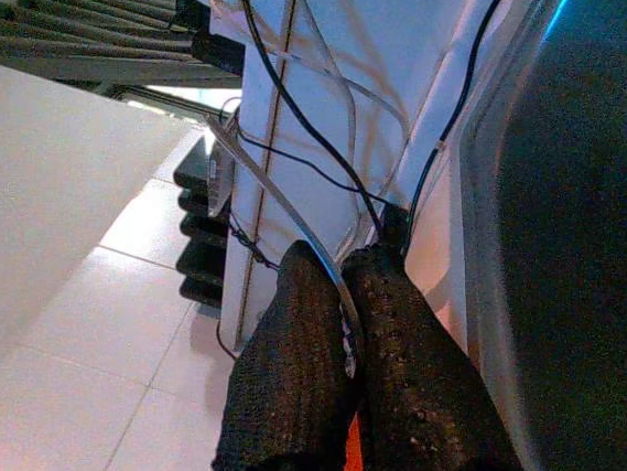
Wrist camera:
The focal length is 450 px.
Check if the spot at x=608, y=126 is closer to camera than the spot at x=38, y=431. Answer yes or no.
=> Yes.
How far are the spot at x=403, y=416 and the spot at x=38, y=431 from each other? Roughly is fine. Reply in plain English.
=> As the crow flies, the spot at x=403, y=416 to the spot at x=38, y=431 is 0.94 m.
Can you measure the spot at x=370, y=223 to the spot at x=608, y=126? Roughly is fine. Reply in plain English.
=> The 3D distance between the spot at x=370, y=223 and the spot at x=608, y=126 comes to 0.31 m.
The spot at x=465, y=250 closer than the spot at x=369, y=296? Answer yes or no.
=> No.
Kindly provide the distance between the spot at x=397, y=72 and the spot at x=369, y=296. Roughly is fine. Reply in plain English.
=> distance from the spot at x=397, y=72 to the spot at x=369, y=296 is roughly 0.42 m
